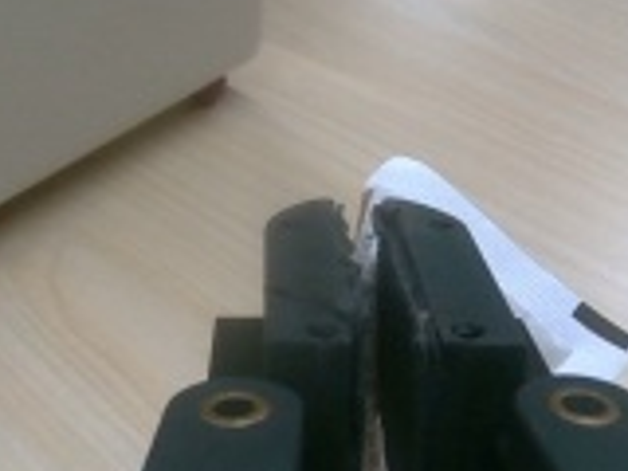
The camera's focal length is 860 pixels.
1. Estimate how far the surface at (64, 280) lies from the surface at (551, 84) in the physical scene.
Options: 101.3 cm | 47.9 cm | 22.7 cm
22.7 cm
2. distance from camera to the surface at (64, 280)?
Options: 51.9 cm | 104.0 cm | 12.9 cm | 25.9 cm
25.9 cm
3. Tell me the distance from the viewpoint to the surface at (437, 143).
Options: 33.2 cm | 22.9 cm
33.2 cm
